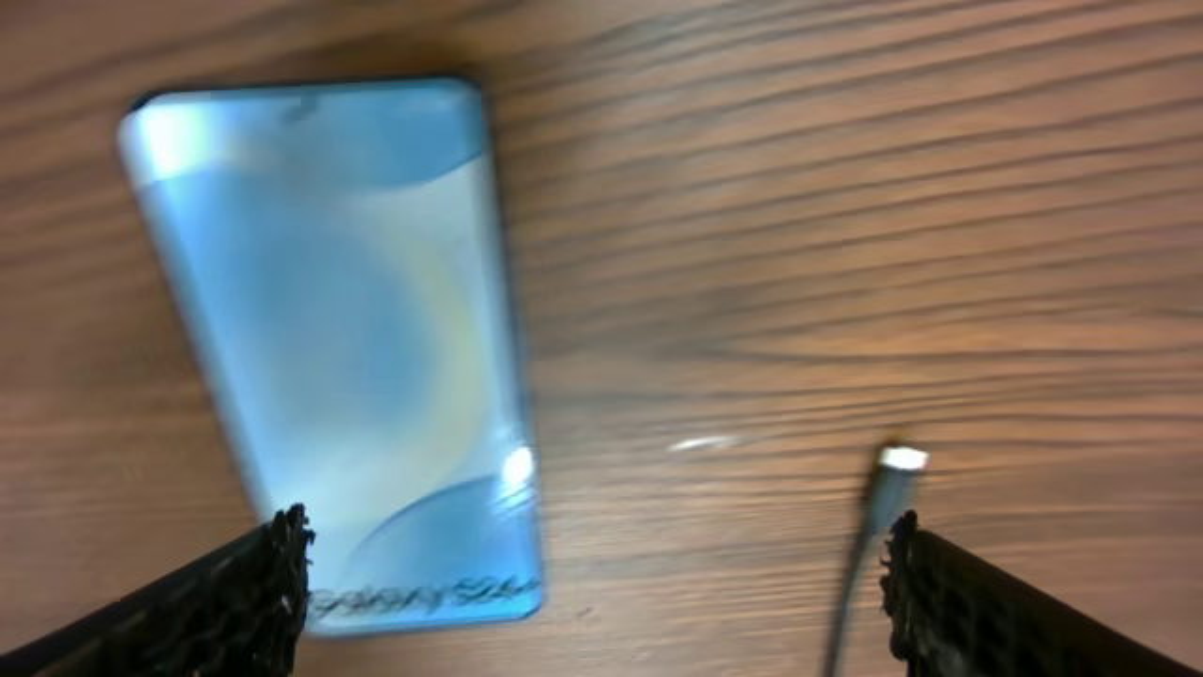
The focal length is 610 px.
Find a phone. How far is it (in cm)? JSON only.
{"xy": [314, 185], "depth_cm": 13.3}
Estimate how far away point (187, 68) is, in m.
0.130
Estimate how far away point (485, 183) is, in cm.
14.0
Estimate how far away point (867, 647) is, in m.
0.225
